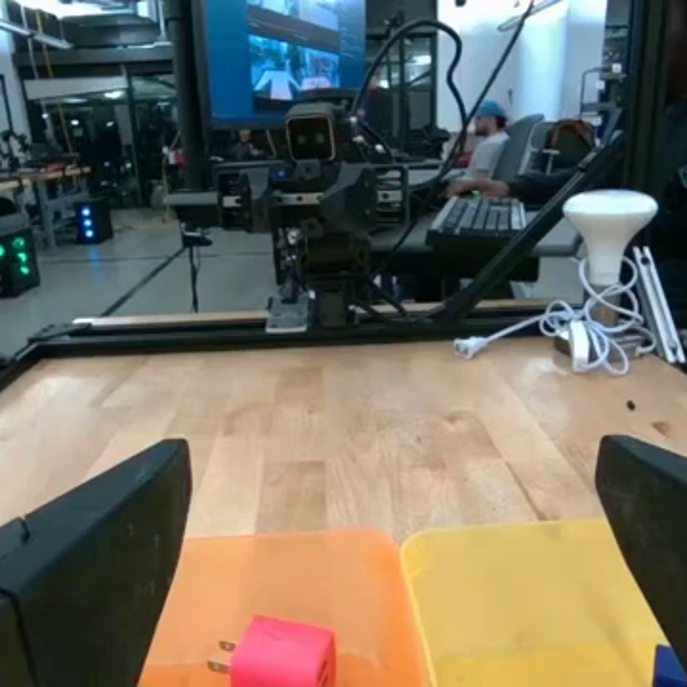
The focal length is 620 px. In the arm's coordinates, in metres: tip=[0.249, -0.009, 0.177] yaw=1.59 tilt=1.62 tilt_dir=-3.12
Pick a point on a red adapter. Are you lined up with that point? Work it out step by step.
Red adapter: at (285, 649)
Where the gripper would land, going straight down: below the image
Gap right in the image ≈ -0.040 m
Gap up in the image ≈ 0.118 m
Image right, in the arm's axes = (cos(yaw), sin(yaw)) = (cos(1.59), sin(1.59)) = (-0.019, 1.000)
Image up, in the arm's axes = (-sin(yaw), cos(yaw)) = (-1.000, -0.019)
Move = gap right × image right + gap up × image up = -0.040 × (-0.019, 1.000) + 0.118 × (-1.000, -0.019) = (-0.117, -0.042) m
New position = tip + move = (0.249, -0.009) + (-0.117, -0.042) = (0.132, -0.051) m
Distance to move = √((-0.117)² + (-0.042)²) = 0.124 m
Lined up (within 0.02 m)? 0.124 ≥ 0.02, so no
